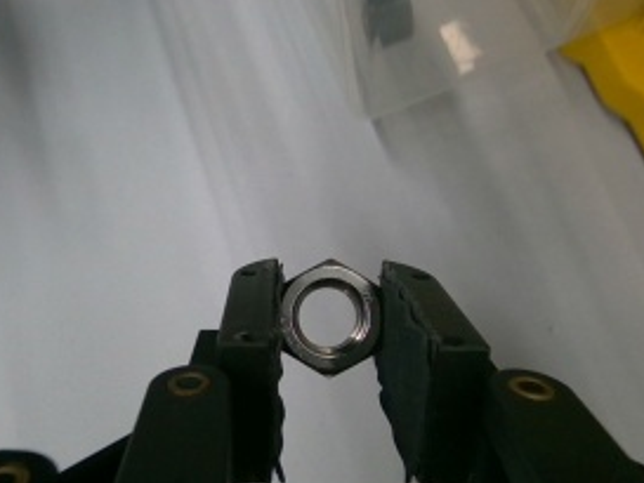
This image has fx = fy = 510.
open gripper how much for the large dark hexagonal metal nut at (x=329, y=276)? No need to be exact.

19 mm

Could you estimate how far the large dark hexagonal metal nut at (x=329, y=276) is from the camera? No need to be exact.

92 mm

